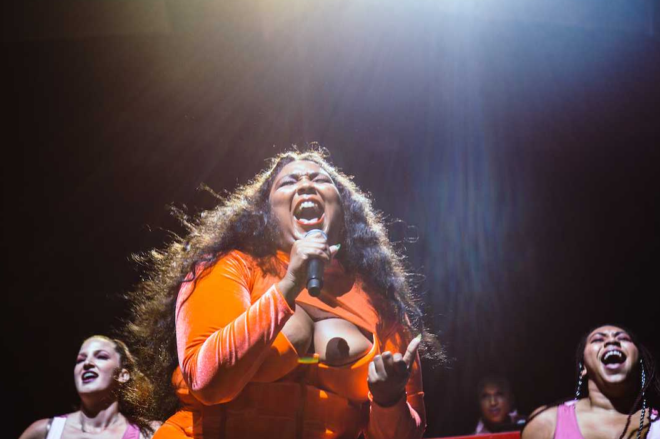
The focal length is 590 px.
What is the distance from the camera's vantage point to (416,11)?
298 cm

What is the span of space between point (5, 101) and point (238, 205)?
1.52 m

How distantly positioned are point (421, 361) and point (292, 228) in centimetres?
91

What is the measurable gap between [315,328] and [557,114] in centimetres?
238

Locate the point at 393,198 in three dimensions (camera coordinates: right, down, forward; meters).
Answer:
(0.34, -0.11, 3.18)

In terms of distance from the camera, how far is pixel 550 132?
345 centimetres

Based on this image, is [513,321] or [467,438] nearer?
[467,438]

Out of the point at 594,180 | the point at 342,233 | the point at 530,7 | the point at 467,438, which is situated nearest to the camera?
the point at 342,233

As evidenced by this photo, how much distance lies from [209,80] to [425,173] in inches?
49.8

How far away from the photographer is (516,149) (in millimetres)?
3444

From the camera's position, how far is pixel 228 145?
9.86 feet

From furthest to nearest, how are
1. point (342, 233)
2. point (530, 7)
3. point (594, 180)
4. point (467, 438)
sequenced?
point (594, 180)
point (530, 7)
point (467, 438)
point (342, 233)

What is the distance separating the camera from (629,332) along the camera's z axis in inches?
101

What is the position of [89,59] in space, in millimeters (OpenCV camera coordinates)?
(-1167, -779, 2857)

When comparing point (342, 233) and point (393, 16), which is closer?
point (342, 233)

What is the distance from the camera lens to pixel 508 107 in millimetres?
3337

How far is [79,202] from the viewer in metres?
3.00

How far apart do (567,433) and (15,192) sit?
9.01 feet

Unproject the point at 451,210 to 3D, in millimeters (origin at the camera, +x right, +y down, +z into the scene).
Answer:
(700, -54, 3388)

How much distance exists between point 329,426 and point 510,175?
2288 millimetres

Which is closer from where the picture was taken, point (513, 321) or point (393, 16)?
point (393, 16)

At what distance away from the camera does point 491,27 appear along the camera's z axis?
10.1ft

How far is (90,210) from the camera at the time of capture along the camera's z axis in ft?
9.90
